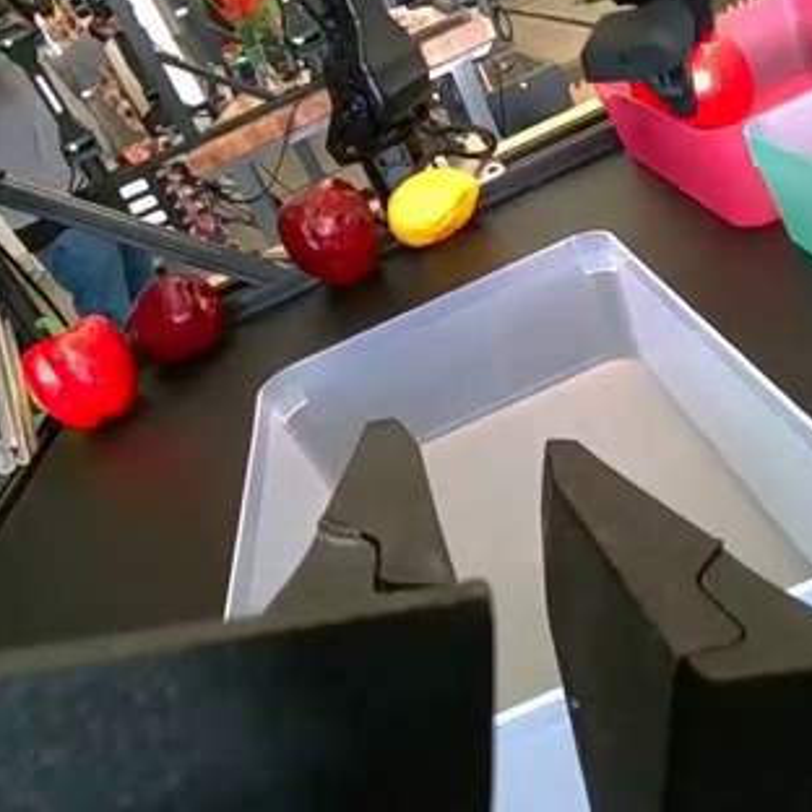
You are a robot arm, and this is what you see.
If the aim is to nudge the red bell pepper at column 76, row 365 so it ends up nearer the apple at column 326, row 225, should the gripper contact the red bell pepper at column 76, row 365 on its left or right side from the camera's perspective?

left

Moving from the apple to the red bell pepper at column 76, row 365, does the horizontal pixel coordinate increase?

no

